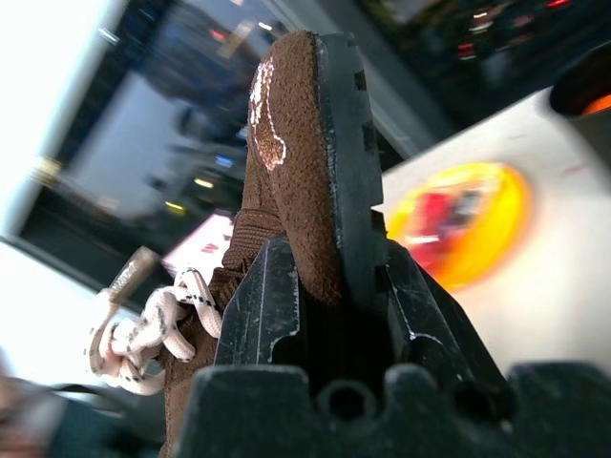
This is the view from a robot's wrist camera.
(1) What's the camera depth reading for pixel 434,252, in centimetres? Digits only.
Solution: 45.9
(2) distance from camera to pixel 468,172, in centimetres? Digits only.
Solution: 50.9
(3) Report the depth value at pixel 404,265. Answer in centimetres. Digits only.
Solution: 7.4
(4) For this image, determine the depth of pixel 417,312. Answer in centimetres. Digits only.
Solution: 6.2
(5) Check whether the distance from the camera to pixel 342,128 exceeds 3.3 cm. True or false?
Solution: True
